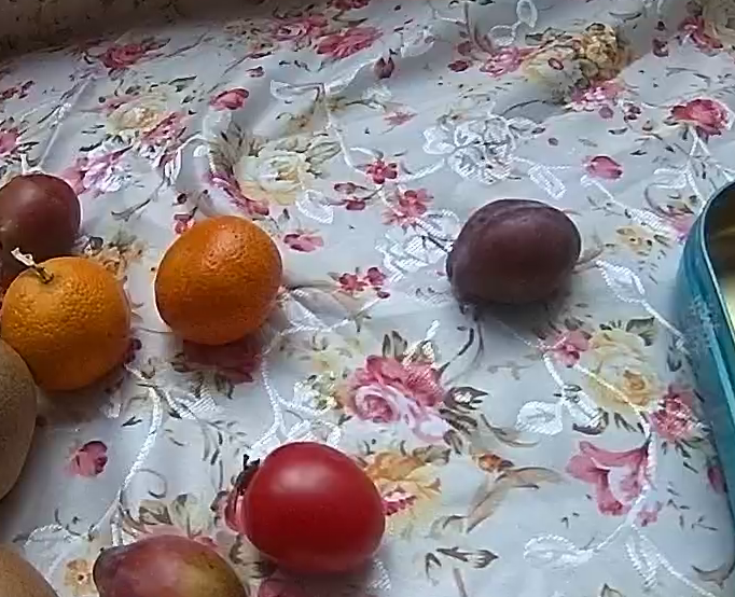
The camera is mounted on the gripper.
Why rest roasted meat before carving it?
Resting helps the meat keep more of its juices when it is cut.

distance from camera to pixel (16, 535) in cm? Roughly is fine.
21

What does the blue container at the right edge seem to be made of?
It seems to be made of painted metal, like a tin.

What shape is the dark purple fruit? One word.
Oval

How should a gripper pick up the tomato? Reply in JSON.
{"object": "tomato", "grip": "gentle", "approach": "close around its sides", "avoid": "squeezing hard, which could bruise or split it"}

